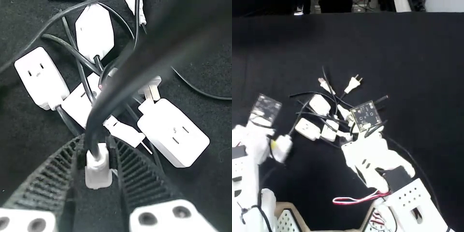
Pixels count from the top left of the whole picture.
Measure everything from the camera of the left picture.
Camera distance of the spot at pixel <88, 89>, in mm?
It's about 175 millimeters away.
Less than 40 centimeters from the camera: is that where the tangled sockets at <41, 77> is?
yes
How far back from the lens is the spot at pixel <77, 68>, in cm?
20.1 centimeters, roughly.
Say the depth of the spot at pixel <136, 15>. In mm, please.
Depth: 202 millimeters.
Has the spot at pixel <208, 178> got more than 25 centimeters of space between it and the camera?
no
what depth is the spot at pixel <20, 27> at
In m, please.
Estimated at 0.216 meters.
